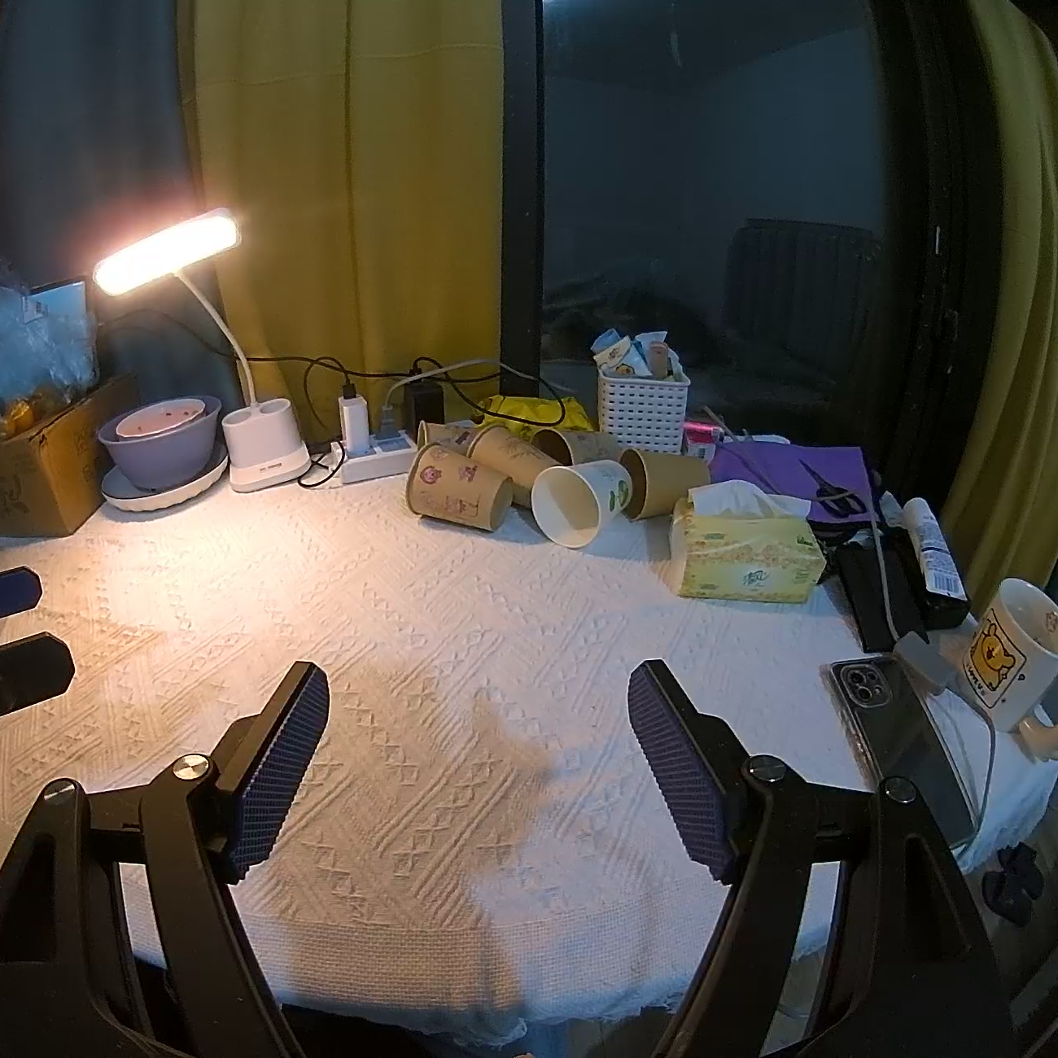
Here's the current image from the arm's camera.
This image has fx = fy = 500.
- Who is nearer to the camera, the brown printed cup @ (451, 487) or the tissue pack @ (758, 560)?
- The tissue pack
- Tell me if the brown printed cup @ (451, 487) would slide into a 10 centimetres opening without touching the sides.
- Yes
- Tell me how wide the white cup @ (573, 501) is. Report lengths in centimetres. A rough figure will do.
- Roughly 9 centimetres
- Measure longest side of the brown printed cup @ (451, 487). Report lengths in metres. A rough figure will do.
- Roughly 0.09 metres
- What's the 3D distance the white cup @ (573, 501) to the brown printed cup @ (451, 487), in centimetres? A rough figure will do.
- Roughly 11 centimetres
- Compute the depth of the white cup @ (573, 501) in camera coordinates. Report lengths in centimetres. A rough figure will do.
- Roughly 43 centimetres
